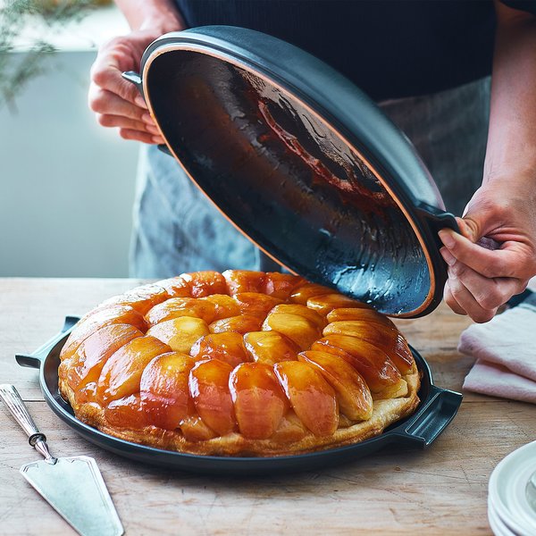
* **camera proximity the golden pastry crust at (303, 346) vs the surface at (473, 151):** golden pastry crust at (303, 346)
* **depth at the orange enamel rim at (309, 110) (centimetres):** 83
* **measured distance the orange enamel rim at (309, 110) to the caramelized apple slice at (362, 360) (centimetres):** 22
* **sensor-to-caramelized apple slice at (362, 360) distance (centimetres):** 93
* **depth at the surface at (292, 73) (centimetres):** 83
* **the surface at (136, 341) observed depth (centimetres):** 93
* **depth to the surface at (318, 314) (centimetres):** 101
